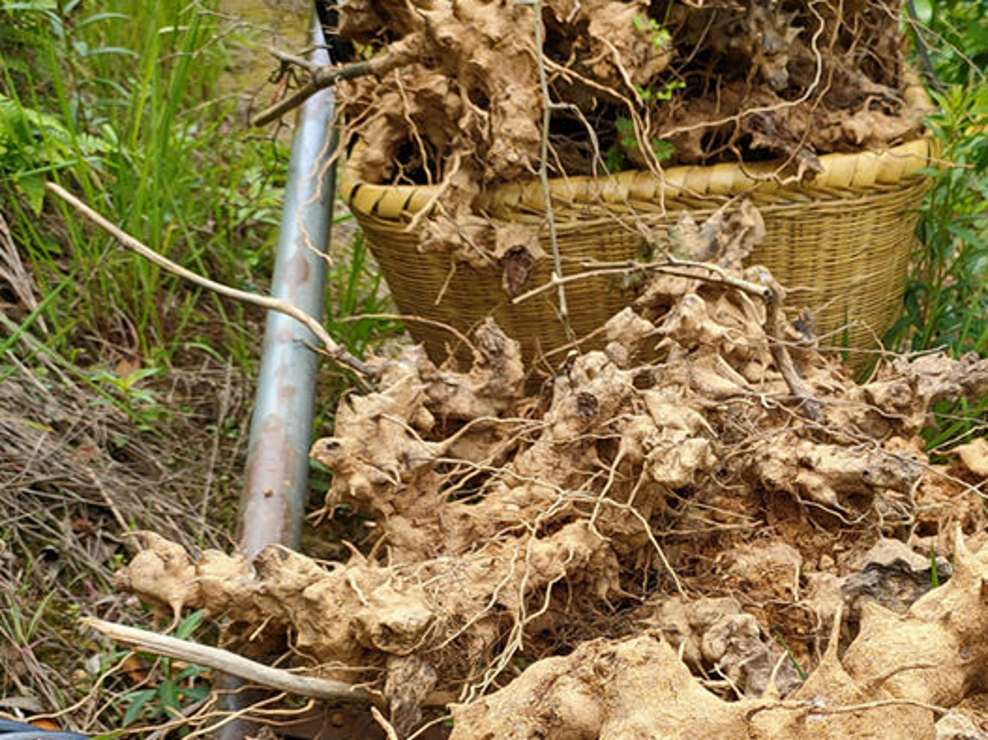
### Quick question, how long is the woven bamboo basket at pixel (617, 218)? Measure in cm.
~41.1 cm.

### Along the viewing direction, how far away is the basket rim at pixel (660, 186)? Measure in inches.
~59.4 in.

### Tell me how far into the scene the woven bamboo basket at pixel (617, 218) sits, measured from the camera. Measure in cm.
~153.0 cm.

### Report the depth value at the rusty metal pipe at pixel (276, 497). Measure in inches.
~59.2 in.

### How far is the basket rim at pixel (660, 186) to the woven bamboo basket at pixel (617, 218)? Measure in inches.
~1.7 in.

